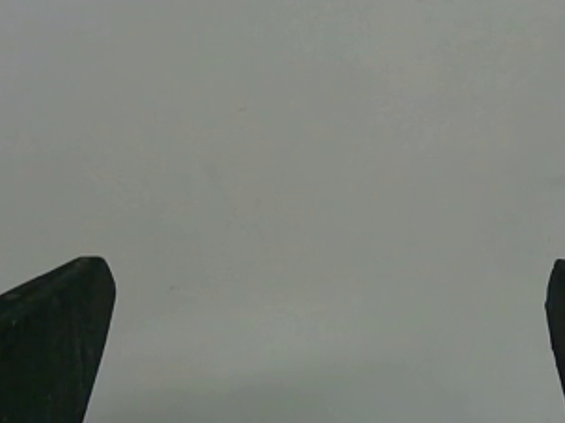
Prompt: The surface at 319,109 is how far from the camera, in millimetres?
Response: around 357 mm

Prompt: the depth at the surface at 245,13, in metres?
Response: around 0.380 m

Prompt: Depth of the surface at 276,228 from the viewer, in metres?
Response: around 0.352 m

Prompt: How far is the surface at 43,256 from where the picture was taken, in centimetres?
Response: around 38.6 cm

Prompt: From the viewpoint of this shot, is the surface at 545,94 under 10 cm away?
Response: no

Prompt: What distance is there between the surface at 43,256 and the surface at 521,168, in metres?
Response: around 0.242 m

